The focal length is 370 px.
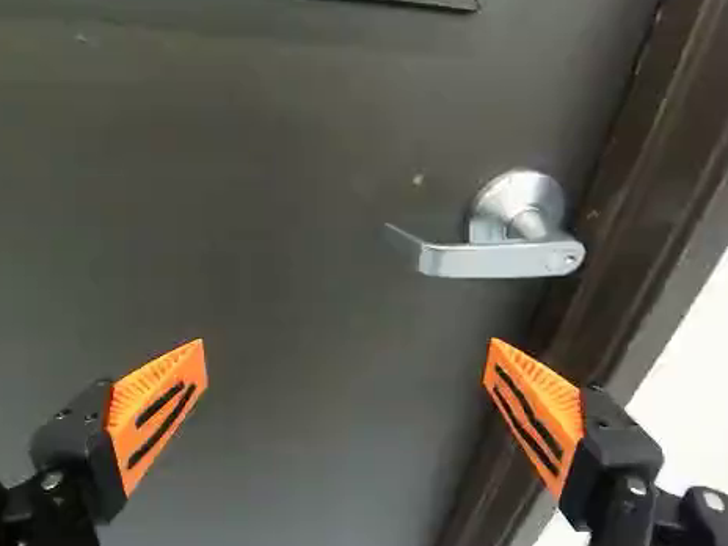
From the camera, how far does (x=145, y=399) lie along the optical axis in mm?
132

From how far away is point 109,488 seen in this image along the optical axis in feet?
0.365

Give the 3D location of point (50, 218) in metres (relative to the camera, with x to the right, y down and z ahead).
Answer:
(-0.235, -0.041, 0.262)

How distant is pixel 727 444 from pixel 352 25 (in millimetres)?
734

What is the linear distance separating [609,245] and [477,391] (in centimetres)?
21.5

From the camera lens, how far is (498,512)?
508mm

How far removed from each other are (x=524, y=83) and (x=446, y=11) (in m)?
0.081

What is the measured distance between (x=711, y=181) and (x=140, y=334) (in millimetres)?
451

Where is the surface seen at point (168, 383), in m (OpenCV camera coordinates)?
(-0.080, 0.045, 0.148)

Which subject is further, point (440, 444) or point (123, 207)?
point (440, 444)

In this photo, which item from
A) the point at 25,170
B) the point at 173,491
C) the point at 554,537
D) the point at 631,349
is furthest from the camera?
the point at 554,537

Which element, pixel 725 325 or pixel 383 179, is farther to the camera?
pixel 725 325

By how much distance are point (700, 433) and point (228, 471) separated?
61.0 centimetres

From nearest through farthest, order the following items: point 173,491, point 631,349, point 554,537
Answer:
1. point 631,349
2. point 173,491
3. point 554,537

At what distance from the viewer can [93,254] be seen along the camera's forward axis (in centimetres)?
28.0

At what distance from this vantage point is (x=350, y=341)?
0.373m

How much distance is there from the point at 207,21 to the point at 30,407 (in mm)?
380

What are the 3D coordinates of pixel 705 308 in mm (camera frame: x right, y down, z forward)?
(326, 34, 379)

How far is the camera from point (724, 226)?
280 millimetres

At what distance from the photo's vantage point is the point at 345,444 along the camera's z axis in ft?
1.460

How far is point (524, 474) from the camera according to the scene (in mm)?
454

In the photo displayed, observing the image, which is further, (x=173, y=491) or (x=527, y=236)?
(x=173, y=491)

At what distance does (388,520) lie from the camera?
21.85 inches
